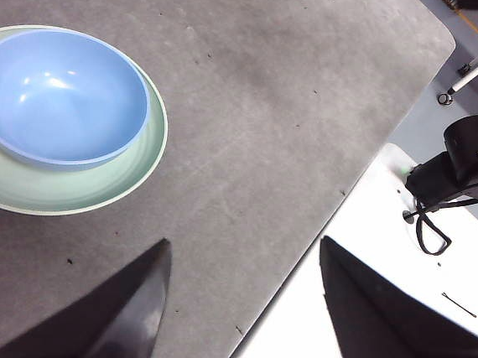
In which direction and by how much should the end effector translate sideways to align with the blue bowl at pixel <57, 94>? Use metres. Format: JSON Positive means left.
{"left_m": 0.179}

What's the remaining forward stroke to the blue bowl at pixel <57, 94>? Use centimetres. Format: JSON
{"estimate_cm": 25.3}

